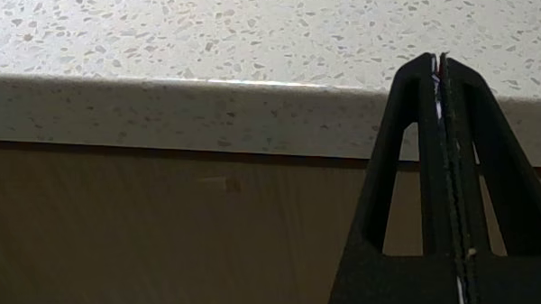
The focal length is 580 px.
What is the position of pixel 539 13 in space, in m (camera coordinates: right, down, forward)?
(0.110, -0.056, 0.219)

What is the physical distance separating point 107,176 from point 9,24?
73 mm

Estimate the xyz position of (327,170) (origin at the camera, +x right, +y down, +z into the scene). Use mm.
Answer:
(24, 7, 244)

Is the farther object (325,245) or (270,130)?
(325,245)

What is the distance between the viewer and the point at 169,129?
233 millimetres

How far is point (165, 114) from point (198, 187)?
0.05 meters

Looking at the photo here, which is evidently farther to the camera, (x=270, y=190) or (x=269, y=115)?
(x=270, y=190)

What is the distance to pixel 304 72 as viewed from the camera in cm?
21.2

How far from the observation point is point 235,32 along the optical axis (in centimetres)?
23.7

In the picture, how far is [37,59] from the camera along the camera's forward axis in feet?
0.78

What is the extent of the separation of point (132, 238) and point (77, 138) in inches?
3.22

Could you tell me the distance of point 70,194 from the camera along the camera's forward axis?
0.29 meters

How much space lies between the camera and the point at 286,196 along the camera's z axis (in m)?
0.26

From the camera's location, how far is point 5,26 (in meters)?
0.26

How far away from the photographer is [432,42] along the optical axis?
8.45 inches

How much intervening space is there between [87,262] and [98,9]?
0.14 metres

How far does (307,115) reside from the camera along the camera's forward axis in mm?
213

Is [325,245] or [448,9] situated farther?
[325,245]

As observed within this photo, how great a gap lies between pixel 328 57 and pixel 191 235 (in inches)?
5.01

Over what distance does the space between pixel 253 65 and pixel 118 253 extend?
5.99 inches

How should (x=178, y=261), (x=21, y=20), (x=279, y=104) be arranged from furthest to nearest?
(x=178, y=261) > (x=21, y=20) > (x=279, y=104)

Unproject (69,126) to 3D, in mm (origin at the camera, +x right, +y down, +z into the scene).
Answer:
(-74, -11, 243)

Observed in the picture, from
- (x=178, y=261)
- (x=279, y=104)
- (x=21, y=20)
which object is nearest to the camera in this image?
(x=279, y=104)
